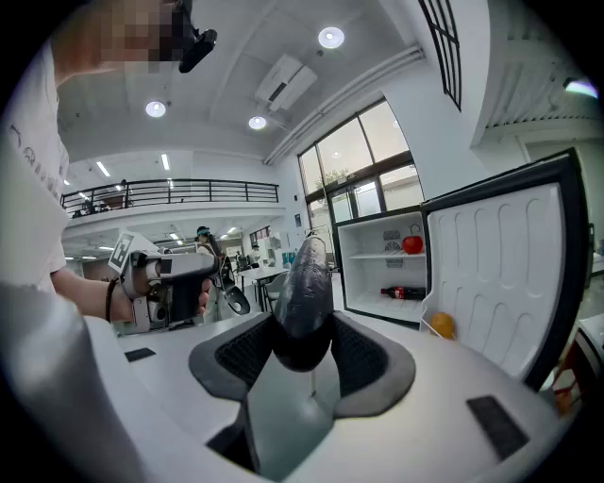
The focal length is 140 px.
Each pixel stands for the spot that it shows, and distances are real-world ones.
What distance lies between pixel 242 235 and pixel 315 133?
457.5 cm

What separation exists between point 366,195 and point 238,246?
16.078 ft

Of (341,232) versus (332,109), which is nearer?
(341,232)

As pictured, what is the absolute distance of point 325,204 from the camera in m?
4.405

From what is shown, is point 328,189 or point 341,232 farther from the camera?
point 328,189

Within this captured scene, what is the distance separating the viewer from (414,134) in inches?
83.08

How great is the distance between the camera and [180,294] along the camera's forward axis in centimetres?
15.4

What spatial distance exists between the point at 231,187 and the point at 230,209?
2.621 ft

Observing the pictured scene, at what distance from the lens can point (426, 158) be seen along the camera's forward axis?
209.5 cm

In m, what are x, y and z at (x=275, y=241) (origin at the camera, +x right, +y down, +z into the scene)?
(-1.120, -0.004, 5.537)

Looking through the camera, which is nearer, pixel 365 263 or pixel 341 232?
pixel 341 232

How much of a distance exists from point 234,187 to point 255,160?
4.836 ft

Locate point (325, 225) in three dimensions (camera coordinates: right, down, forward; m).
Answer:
(0.695, -0.489, 4.515)

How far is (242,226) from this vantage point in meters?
5.414

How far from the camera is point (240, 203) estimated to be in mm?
4396

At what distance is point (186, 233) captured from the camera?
430.6cm

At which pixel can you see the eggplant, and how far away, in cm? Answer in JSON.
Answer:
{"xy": [305, 278], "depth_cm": 10.0}

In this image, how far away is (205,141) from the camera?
11.382 ft
